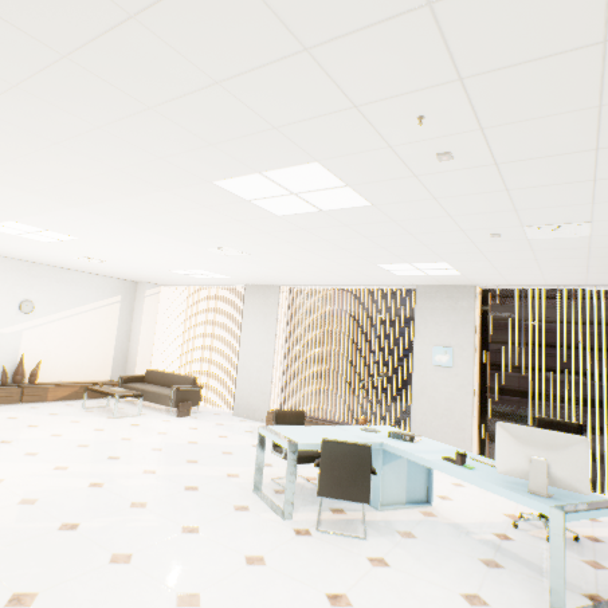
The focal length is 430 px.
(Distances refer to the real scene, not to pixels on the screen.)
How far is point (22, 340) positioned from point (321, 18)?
9.79m

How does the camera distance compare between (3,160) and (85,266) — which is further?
(85,266)

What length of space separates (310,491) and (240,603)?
8.02 ft

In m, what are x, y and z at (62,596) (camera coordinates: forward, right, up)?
(2.82, -1.60, -1.92)

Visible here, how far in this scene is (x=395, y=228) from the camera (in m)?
4.41

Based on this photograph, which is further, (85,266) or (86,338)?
(86,338)

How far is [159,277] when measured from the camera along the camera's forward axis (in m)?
9.88

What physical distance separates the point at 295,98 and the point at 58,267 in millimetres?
9328

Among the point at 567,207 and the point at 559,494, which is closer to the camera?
the point at 567,207

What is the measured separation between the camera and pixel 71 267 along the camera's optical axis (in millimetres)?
9390

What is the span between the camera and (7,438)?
611cm

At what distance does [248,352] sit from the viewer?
9.82 m

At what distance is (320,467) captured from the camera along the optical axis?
4.33m

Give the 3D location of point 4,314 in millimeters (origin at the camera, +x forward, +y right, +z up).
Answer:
(8558, -6339, -211)

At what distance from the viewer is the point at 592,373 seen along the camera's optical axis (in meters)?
54.7

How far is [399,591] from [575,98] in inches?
136

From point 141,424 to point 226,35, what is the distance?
24.9 ft

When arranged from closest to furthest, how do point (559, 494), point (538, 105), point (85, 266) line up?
point (538, 105)
point (559, 494)
point (85, 266)

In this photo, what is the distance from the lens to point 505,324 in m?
59.8

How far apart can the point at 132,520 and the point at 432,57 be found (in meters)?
4.37

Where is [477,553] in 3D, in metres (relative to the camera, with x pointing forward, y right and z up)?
(4.31, 1.58, -2.29)

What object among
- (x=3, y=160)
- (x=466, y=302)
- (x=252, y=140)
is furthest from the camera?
(x=466, y=302)

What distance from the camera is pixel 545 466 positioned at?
3725 millimetres
